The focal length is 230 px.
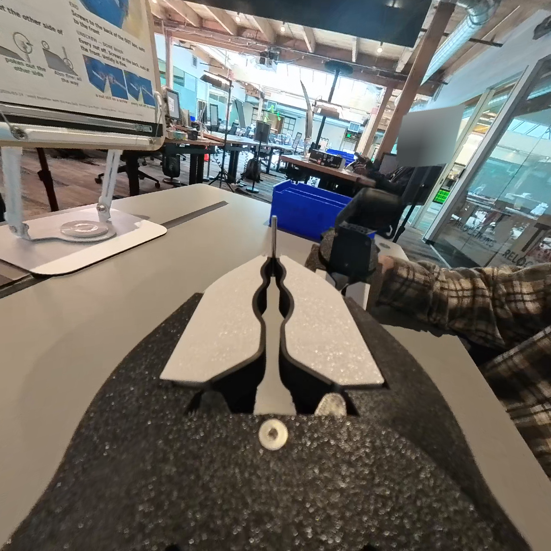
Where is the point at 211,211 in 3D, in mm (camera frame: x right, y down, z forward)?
(-176, -175, 633)

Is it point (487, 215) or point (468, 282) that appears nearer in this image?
point (468, 282)

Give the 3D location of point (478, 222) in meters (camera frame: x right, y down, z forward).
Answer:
(2.745, -0.712, 3.126)

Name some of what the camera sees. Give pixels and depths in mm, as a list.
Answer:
- grey table (89, 313): 258 mm
- white document stand (80, 235): 362 mm
- blue bin (304, 205): 603 mm

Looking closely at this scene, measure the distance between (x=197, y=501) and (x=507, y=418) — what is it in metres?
0.387

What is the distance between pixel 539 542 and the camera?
0.577ft

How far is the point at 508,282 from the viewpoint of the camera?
0.388 meters

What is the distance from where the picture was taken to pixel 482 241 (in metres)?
2.968

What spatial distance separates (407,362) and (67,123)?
1.343 feet

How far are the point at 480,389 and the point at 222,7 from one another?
5559mm

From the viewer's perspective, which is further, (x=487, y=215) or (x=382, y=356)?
(x=487, y=215)

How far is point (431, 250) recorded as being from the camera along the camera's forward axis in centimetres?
376.1

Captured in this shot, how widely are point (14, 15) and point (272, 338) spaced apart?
1.357 ft

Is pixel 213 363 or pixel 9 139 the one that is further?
pixel 9 139

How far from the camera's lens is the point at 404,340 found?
350 millimetres

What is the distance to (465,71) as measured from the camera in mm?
4670

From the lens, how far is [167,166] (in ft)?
10.480

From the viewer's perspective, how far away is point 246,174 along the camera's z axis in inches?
191.51
